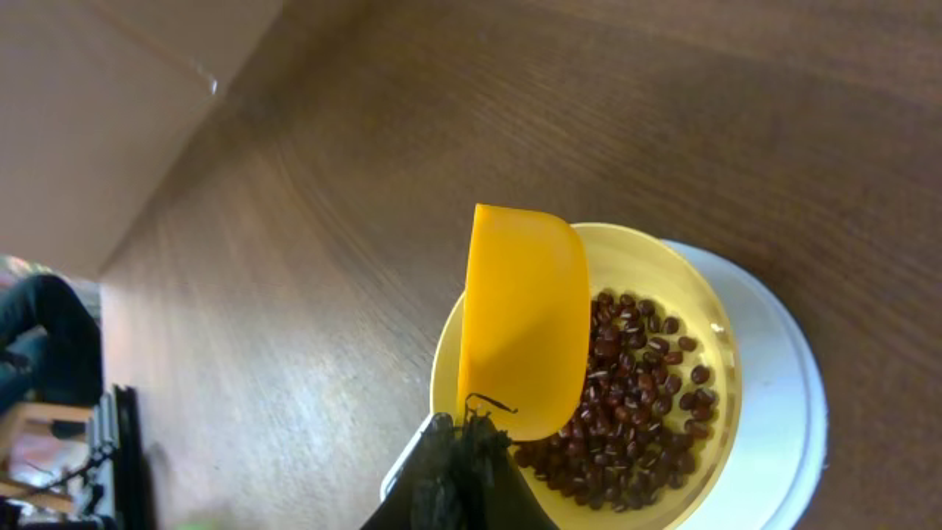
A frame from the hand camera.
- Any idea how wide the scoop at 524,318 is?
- It measures about 0.033 m.
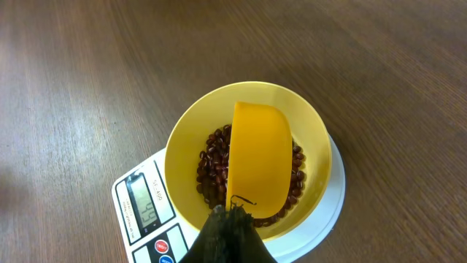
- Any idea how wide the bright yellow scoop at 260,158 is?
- It measures about 0.034 m.
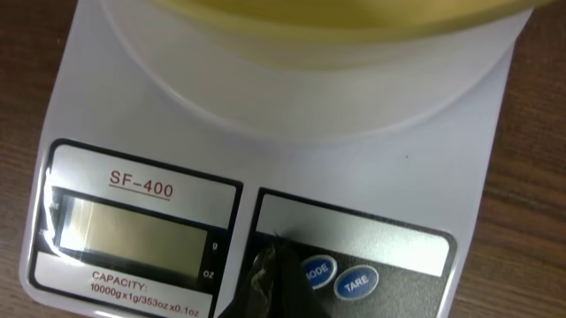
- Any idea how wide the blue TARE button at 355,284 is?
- It measures about 0.011 m.
